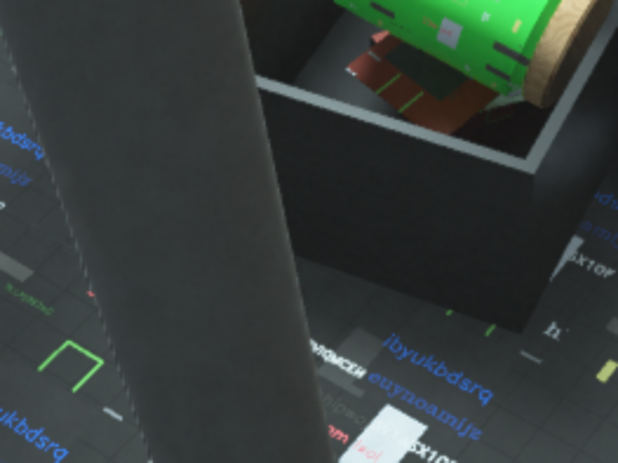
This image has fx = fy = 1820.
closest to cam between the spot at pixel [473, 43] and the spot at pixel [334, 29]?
the spot at pixel [473, 43]
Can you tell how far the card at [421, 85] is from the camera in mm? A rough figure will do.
1013 mm
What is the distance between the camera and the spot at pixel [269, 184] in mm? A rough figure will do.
543 mm
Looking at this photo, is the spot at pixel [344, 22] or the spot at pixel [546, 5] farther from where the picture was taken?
the spot at pixel [344, 22]
